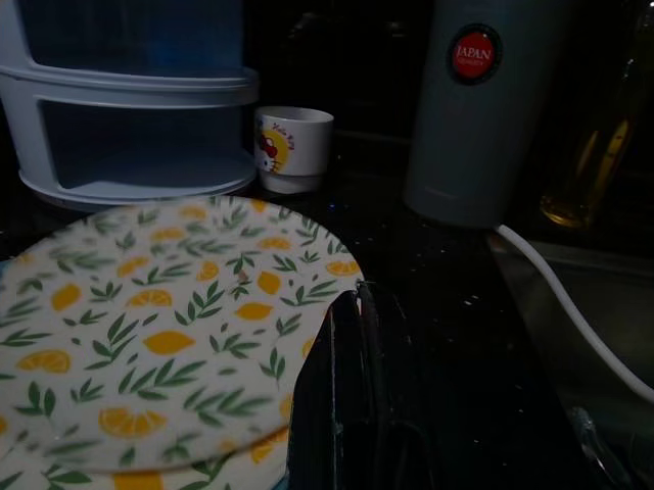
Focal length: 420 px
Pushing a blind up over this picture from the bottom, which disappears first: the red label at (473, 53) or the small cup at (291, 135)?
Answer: the small cup
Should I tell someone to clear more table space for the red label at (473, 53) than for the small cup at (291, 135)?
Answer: no
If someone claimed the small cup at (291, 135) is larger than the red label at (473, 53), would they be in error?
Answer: no
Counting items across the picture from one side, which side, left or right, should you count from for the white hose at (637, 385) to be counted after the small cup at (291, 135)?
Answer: left
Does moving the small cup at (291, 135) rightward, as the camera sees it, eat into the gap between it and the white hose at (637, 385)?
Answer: yes
